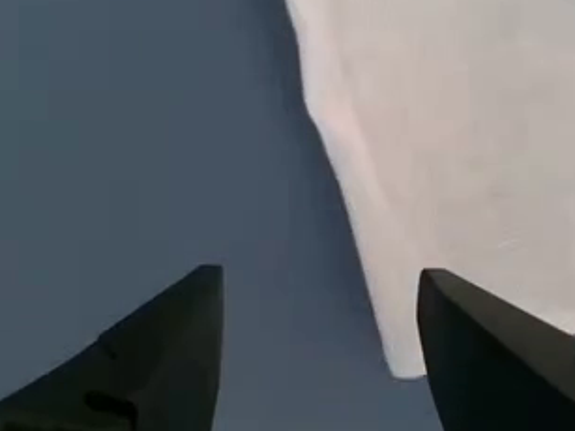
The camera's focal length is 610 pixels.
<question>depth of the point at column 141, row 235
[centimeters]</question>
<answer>15.3 centimeters, roughly.</answer>
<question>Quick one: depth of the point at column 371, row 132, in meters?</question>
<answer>Looks like 0.152 meters.</answer>
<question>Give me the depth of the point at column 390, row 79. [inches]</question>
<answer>5.9 inches or so.</answer>
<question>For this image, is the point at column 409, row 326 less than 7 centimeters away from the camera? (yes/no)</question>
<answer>no</answer>
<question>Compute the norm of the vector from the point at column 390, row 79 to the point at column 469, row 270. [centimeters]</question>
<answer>About 5.4 centimeters.</answer>
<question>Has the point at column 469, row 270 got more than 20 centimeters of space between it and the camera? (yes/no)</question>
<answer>no</answer>
